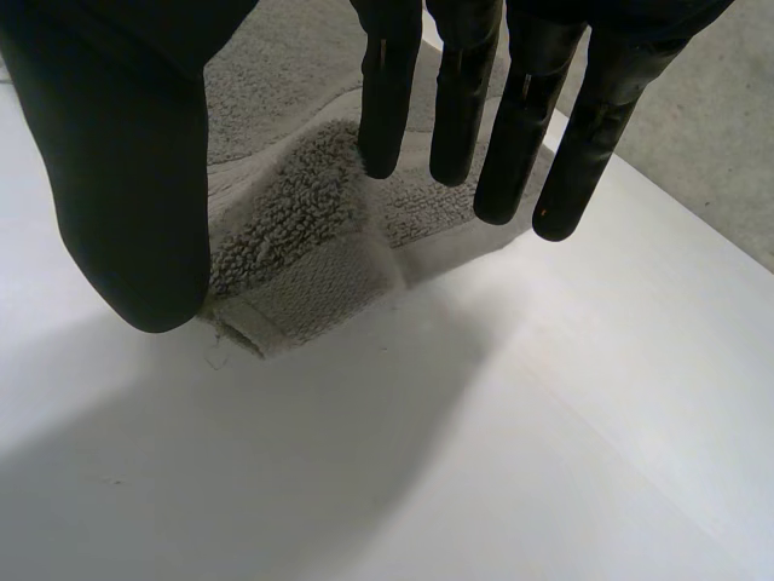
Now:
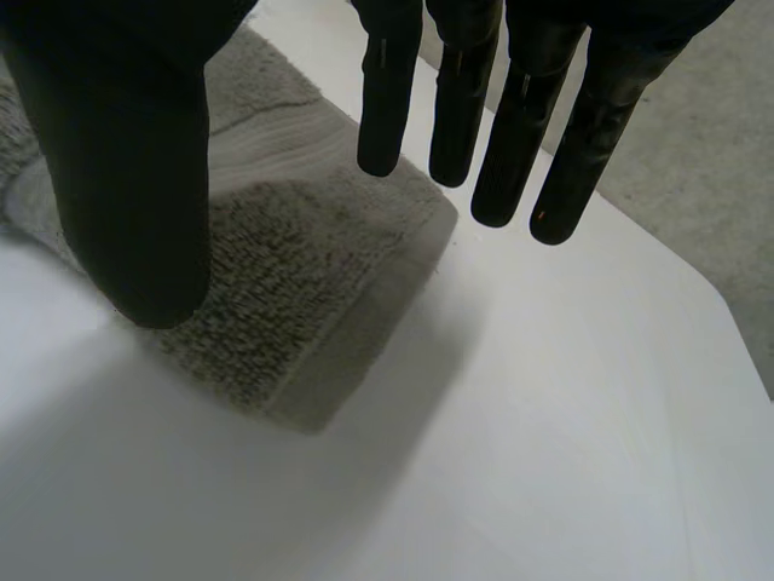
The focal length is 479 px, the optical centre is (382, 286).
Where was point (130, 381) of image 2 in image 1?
[466, 384]
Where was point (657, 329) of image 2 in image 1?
out of view
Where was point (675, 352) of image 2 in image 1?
out of view
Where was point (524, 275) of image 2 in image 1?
[697, 326]
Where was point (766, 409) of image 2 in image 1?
out of view
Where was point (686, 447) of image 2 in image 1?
out of view
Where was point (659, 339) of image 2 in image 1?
out of view
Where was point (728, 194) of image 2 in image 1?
out of view
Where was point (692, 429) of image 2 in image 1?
out of view
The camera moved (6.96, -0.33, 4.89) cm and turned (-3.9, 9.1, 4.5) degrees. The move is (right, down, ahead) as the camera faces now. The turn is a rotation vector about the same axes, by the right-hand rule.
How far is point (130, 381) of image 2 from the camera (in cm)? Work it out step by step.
Same point in image 1: (466, 384)
Lens distortion: small
Without the rotation = (466, 384) rotated by (3.9, -9.1, -4.5) degrees = (395, 345)
Disparity in x = 395 - 130 = 265 px
Pixels from centre = 395 - 382 = 13 px
Depth = (focal length * move right - pixels from centre * move ahead) / disparity = (479 * 6.96 - 13 * 4.89) / 265 = (3333.84 - 63.57) / 265 = 3270.27 / 265 = 12.3 cm
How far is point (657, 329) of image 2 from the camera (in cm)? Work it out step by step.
Same point in image 1: out of view, so can't triangulate
Depth by eye ≈ 35.7 cm
